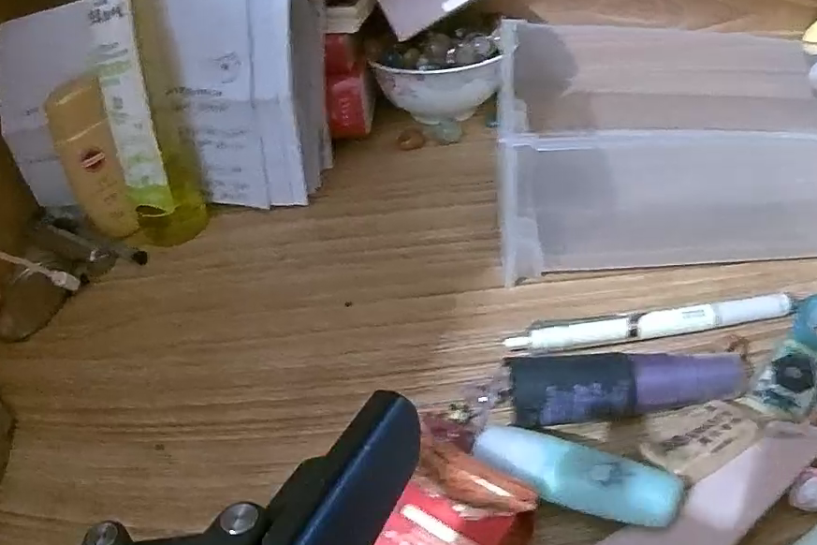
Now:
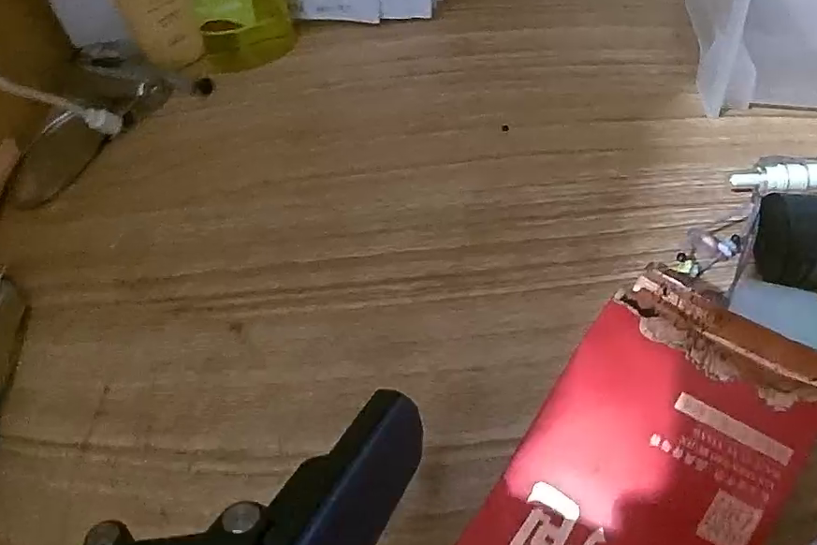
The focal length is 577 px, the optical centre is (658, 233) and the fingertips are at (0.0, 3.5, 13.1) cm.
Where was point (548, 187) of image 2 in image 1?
[365, 354]
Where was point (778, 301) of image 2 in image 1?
[512, 440]
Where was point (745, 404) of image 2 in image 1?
[450, 514]
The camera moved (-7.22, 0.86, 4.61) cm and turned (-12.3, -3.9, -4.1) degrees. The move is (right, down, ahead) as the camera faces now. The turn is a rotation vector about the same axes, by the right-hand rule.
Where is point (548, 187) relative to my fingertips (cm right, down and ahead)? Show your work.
Match in image 1: (365, 354)
Lens distortion: too large to triangulate
Depth by eye ≈ 18.2 cm
Right of the camera = (x - centre x) * depth / focal length = (548 - 658) * 18.2 / 577 = -3.5 cm
Down from the camera = (y - centre y) * depth / focal length = (187 - 233) * 18.2 / 577 = -1.5 cm
Offset = (right, down, depth) - fingertips = (-3.5, -1.5, 18.2) - (0.0, 3.5, 13.1) = (-3.5, -5.0, 5.1) cm
Between the fingers? no
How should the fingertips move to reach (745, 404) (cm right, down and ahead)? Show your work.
Match in image 1: (450, 514)
Lens distortion: too large to triangulate
Depth by eye ≈ 11.4 cm
Right of the camera = (x - centre x) * depth / focal length = (745 - 658) * 11.4 / 577 = 1.7 cm
Down from the camera = (y - centre y) * depth / focal length = (404 - 233) * 11.4 / 577 = 3.4 cm
Offset = (right, down, depth) - fingertips = (1.7, 3.4, 11.4) - (0.0, 3.5, 13.1) = (1.7, -0.1, -1.7) cm
Between the fingers? yes
